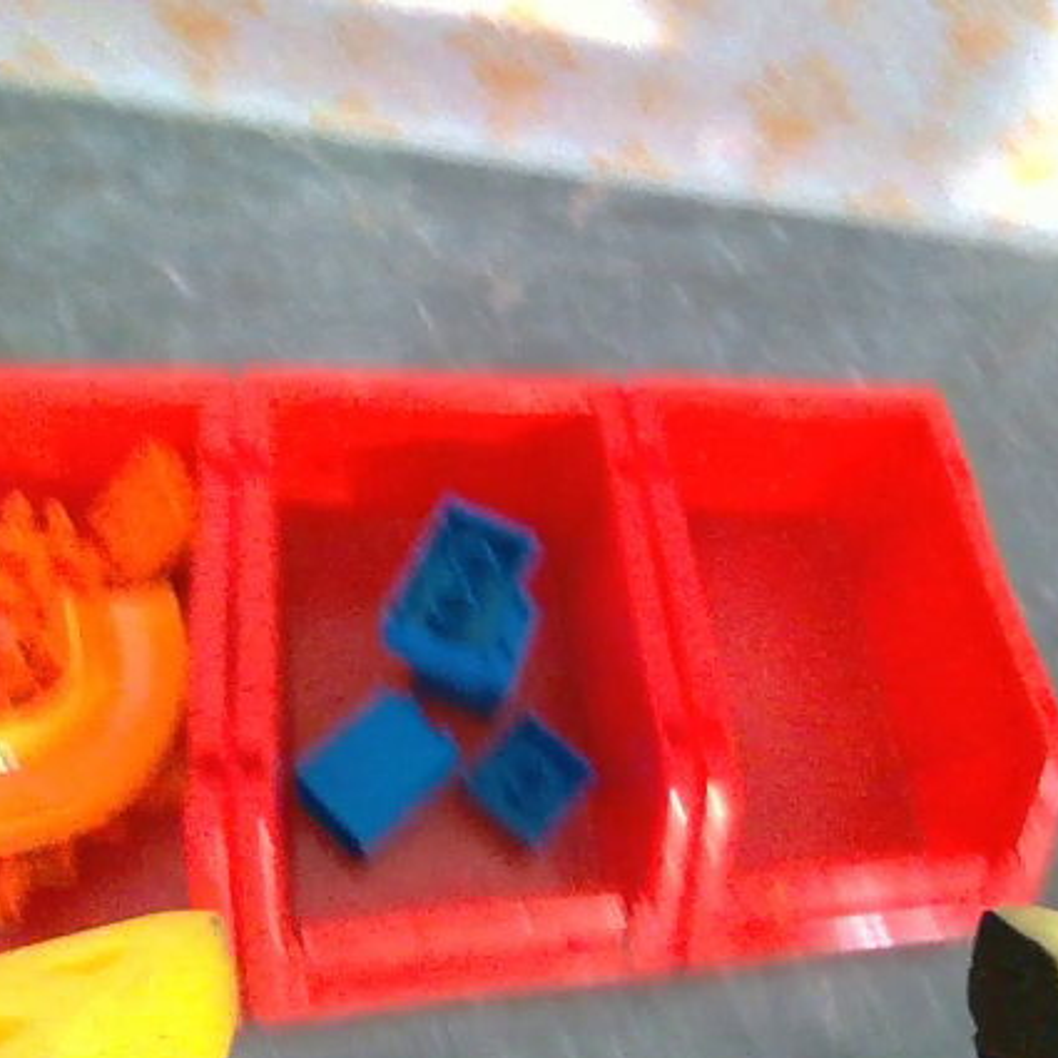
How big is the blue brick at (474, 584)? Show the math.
Actual span: about 6.1 cm
Endpoints: (433, 695), (500, 518)
Span in the image = sqrt((500 - 433)^2 + (695 - 518)^2) = 189 px
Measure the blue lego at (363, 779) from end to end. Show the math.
Actual span: about 4.3 cm
Endpoints: (319, 821), (427, 721)
Span in the image = sqrt((427 - 319)^2 + (821 - 721)^2) = 147 px
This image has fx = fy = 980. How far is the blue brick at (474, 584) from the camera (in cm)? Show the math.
Depth = focal length * actual span / span in the image = 980 * 6.1 / 189 = 31.6 cm
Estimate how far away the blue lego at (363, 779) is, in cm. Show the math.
Depth = focal length * actual span / span in the image = 980 * 4.3 / 147 = 28.7 cm
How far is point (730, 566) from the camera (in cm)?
38.9
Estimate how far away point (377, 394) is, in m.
0.298
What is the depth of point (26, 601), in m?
0.278
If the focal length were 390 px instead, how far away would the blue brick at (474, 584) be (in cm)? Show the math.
Depth = focal length * actual span / span in the image = 390 * 6.1 / 189 = 12.6 cm
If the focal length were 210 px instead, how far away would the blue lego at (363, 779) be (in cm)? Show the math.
Depth = focal length * actual span / span in the image = 210 * 4.3 / 147 = 6.1 cm
